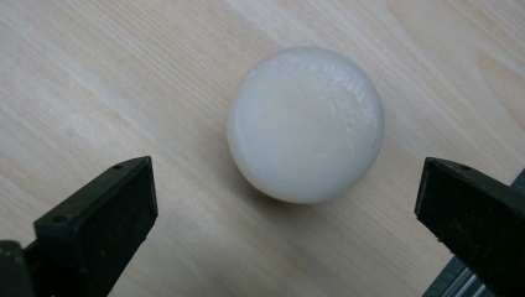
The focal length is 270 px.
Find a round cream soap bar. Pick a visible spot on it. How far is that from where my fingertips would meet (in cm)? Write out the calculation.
Where the fingertips would meet: at (283, 164), depth ≈ 11.2 cm
Round cream soap bar: at (307, 119), depth ≈ 10.2 cm
Forward = object depth - fingertip depth = 10.2 - 11.2 = -1.0 cm
Right of the fingertips ≈ 0.8 cm
Down from the fingertips ≈ -1.7 cm
Distance = √(forward² + right² + down²) = √((-1.0)² + 0.8² + (-1.7)²) = 2.1 cm
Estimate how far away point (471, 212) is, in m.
0.069
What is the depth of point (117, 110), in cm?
13.9
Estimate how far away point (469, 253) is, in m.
0.070
